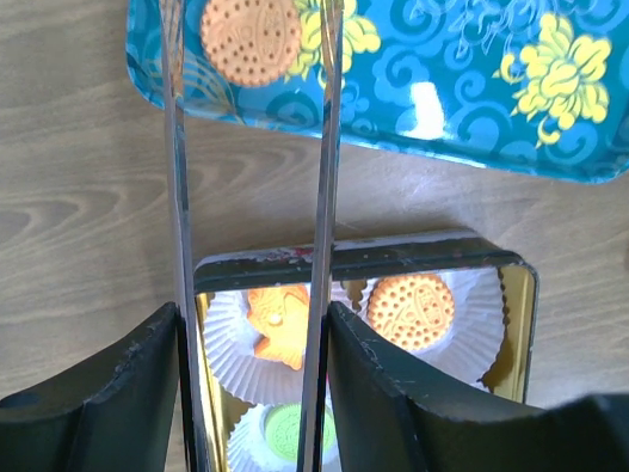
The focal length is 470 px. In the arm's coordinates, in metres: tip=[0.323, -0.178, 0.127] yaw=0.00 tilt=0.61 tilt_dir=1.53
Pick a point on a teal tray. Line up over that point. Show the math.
Teal tray: pixel (493, 112)
Spot straight below the gripper: (249, 233)
Offset right in the picture: about 0.128 m
Offset up in the picture: about 0.064 m
Picture right, in the arm's axes = (cos(yaw), sin(yaw)) = (cos(0.00), sin(0.00)) = (1.000, 0.000)
Picture up, in the arm's axes = (-sin(yaw), cos(yaw)) = (0.000, 1.000)
Move = offset right * picture right + offset up * picture up = 0.128 * (1.000, 0.000) + 0.064 * (0.000, 1.000) = (0.128, 0.064) m
Goal = tip + move = (0.323, -0.178) + (0.128, 0.064) = (0.451, -0.114) m
Length of the move = sqrt(0.128^2 + 0.064^2) = 0.143 m
Lined up before the move (within 0.02 m)? 0.143 >= 0.02, so no
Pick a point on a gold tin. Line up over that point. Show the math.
Gold tin: pixel (517, 314)
Spot straight below the gripper: (249, 233)
Offset right in the picture: about 0.137 m
Offset up in the picture: about -0.036 m
Picture right, in the arm's axes = (cos(yaw), sin(yaw)) = (cos(0.00), sin(0.00)) = (1.000, 0.000)
Picture up, in the arm's axes = (-sin(yaw), cos(yaw)) = (0.000, 1.000)
Move = offset right * picture right + offset up * picture up = 0.137 * (1.000, 0.000) + (-0.036) * (0.000, 1.000) = (0.137, -0.036) m
Goal = tip + move = (0.323, -0.178) + (0.137, -0.036) = (0.460, -0.214) m
Length of the move = sqrt(0.137^2 + (-0.036)^2) = 0.142 m
Lined up before the move (within 0.02 m)? 0.142 >= 0.02, so no
